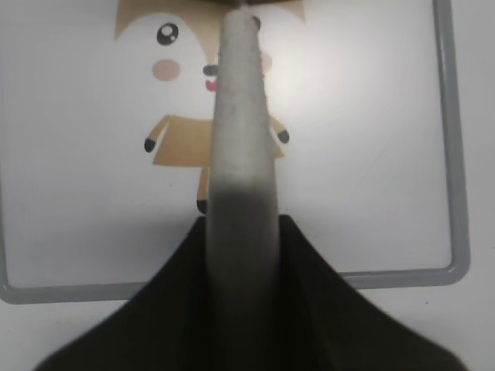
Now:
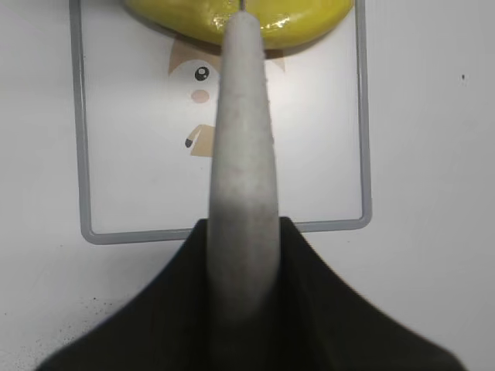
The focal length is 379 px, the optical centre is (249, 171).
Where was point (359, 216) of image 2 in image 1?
[446, 264]
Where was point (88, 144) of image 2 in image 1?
[3, 152]
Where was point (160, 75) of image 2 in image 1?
[105, 35]
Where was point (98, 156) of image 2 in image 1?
[17, 169]
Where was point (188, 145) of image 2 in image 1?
[149, 149]
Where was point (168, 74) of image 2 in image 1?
[116, 35]
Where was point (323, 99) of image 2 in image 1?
[375, 62]
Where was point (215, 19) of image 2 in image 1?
out of view
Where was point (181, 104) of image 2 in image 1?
[137, 83]
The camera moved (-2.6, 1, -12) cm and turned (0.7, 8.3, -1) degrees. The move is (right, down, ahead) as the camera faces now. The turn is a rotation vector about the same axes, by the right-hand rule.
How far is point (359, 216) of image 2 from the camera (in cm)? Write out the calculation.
Match in image 1: (446, 264)
Lens distortion: small
Without the rotation = (446, 264) rotated by (-0.7, -8.3, 1) degrees = (380, 266)
Parallax in y = 266 - 216 = 50 px
Pixels from centre = 266 - 171 = 95 px
Depth = (focal length · move down - pixels from centre · move ahead) / parallax = (379 · 1 - 95 · (-12)) / 50 = (379 - (-1140)) / 50 = 1519 / 50 = 30.4 cm
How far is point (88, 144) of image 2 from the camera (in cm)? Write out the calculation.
Match in image 1: (3, 152)
Lens distortion: small
Without the rotation = (3, 152) rotated by (-0.7, -8.3, 1) degrees = (-83, 149)
Parallax in x = -83 - 88 = -171 px
Pixels from centre = -83 - 249 = -332 px
Depth = (focal length · move right - pixels from centre · move ahead) / parallax = (379 · (-2.6) - (-332) · (-12)) / (-171) = (-985.4 - 3984) / (-171) = -4969.4 / (-171) = 29.1 cm
